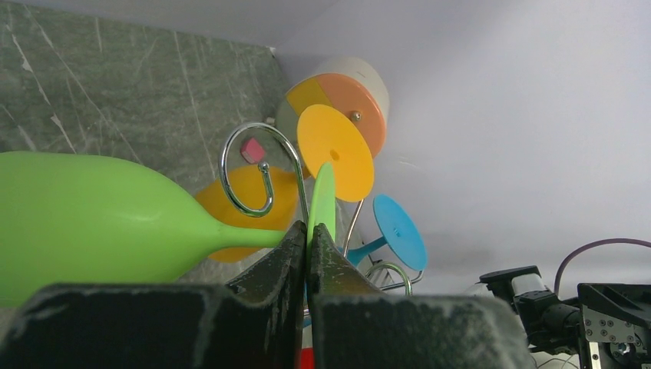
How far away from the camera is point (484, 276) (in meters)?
0.761

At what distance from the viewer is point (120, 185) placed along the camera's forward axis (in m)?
0.129

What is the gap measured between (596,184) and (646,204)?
4.11 inches

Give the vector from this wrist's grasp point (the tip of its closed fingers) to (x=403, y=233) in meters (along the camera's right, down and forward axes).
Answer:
(0.076, 0.024, 0.144)

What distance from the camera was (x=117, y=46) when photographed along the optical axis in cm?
52.2

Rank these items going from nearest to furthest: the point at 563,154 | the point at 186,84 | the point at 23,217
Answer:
the point at 23,217, the point at 186,84, the point at 563,154

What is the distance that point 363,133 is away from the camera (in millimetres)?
707

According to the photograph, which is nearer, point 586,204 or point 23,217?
point 23,217

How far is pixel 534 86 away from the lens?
0.746 metres

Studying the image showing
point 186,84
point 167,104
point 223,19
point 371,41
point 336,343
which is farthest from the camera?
point 371,41

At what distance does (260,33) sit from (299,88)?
0.253 m

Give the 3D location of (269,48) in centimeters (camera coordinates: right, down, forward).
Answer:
(-15.6, -38.9, 92.7)

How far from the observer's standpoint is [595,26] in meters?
0.680

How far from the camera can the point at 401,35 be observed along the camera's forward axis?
0.825 m

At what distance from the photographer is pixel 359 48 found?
2.865 feet

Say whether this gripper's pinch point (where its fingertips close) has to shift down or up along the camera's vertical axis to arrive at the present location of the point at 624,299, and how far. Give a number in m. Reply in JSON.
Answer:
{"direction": "down", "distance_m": 0.100}

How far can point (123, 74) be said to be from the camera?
0.512 m

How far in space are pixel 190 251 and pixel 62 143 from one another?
39.3 centimetres

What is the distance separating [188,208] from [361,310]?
0.121m

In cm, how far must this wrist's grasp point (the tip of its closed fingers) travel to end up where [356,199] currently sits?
8.6

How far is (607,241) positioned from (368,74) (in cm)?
68.6

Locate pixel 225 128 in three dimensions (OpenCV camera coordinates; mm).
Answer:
(-198, -115, 659)

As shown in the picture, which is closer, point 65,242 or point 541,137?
point 65,242

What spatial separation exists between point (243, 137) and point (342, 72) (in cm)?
24.1

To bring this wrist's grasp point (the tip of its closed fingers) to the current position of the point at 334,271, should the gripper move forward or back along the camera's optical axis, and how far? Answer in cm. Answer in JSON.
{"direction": "back", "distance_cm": 6.2}

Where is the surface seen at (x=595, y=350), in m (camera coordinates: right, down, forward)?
(0.295, 0.178, 0.357)

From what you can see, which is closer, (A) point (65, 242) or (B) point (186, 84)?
(A) point (65, 242)
